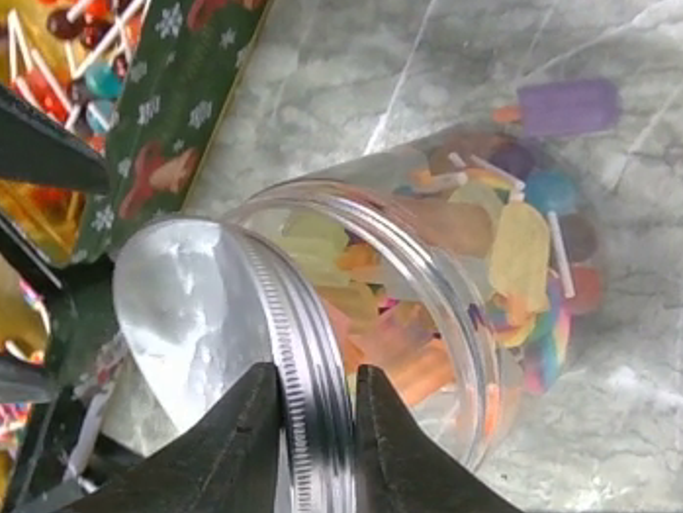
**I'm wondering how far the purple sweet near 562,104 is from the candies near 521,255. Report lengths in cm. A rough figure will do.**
I get 6 centimeters.

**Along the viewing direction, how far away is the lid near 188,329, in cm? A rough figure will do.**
I'd estimate 18 centimeters.

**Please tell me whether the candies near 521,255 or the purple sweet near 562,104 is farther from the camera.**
The purple sweet.

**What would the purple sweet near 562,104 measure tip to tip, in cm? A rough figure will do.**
4 centimeters or so.

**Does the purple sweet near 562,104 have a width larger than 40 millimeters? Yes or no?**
No.

